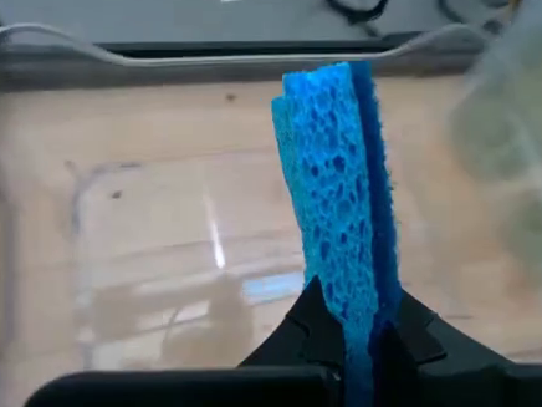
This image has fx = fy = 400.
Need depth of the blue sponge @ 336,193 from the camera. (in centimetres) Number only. 7.3
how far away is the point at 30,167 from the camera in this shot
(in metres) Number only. 0.242
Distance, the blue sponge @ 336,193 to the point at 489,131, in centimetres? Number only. 25.3
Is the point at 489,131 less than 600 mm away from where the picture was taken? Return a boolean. True
